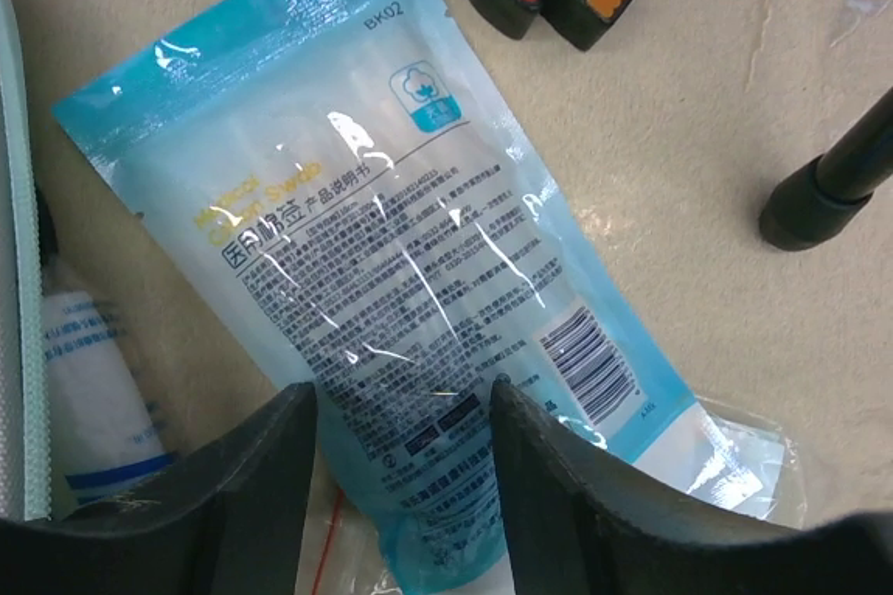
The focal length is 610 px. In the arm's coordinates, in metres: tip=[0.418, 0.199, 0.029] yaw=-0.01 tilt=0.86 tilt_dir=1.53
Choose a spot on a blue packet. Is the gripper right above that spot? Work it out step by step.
Blue packet: pixel (314, 143)
Going straight down, the gripper lands at: (402, 398)
Error right in the image ≈ -0.021 m
Error up in the image ≈ 0.060 m
Image right, in the arm's axes = (cos(yaw), sin(yaw)) = (cos(-0.01), sin(-0.01)) = (1.000, -0.010)
Image up, in the arm's axes = (-sin(yaw), cos(yaw)) = (0.010, 1.000)
Move = error right · image right + error up · image up = -0.021 · (1.000, -0.010) + 0.060 · (0.010, 1.000) = (-0.020, 0.060) m
Goal = tip + move = (0.418, 0.199) + (-0.020, 0.060) = (0.398, 0.259) m
Distance to move = √((-0.020)² + 0.060²) = 0.063 m
Lined up (within 0.02 m)? 0.063 ≥ 0.02, so no
